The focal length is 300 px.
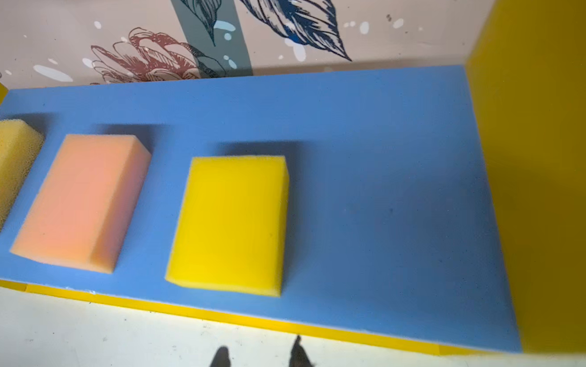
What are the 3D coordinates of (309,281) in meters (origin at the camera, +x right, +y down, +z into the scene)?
(0.010, 0.061, 0.200)

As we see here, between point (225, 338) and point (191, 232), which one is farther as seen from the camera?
point (225, 338)

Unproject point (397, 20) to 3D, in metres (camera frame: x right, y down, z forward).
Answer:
(0.121, -0.181, 0.377)

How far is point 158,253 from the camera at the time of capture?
0.715ft

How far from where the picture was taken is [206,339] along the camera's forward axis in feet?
1.057

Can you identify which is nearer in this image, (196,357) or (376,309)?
(376,309)

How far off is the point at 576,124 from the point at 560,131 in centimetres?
1.0

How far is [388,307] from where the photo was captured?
0.190m

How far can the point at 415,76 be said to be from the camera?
0.266 metres

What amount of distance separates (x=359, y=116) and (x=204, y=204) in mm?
142

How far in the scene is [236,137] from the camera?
0.258m

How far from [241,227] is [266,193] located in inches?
1.04

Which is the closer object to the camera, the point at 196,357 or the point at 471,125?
the point at 471,125

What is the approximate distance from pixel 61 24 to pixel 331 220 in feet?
1.587

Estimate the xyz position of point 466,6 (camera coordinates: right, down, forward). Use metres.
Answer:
(0.187, -0.181, 0.357)

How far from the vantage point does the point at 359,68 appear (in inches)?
17.17

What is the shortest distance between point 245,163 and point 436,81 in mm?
171

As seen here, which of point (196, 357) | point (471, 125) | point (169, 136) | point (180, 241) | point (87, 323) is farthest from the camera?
point (87, 323)

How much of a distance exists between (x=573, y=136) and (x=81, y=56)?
585 mm

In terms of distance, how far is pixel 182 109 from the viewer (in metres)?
0.279

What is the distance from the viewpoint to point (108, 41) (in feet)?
1.408

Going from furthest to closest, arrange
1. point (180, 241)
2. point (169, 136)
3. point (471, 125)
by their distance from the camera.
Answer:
1. point (169, 136)
2. point (471, 125)
3. point (180, 241)

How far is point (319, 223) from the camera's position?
0.217m
